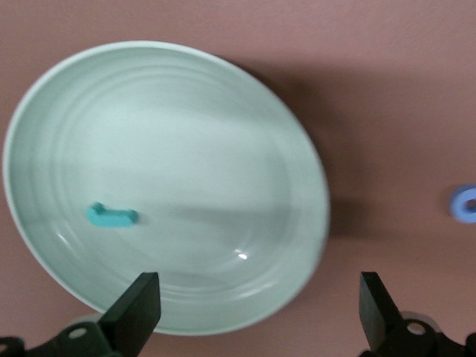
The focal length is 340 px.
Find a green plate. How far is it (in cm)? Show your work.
Pixel: (262, 139)
Endpoints: (8, 130), (324, 243)
Apparent size = sqrt((324 - 8)^2 + (243 - 130)^2) = 336 px
Real size: about 19.5 cm
Depth = focal length * real size / apparent size = 340 * 19.5 / 336 = 19.7 cm
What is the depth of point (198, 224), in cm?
23.2
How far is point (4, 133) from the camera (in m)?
0.222
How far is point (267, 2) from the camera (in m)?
0.187
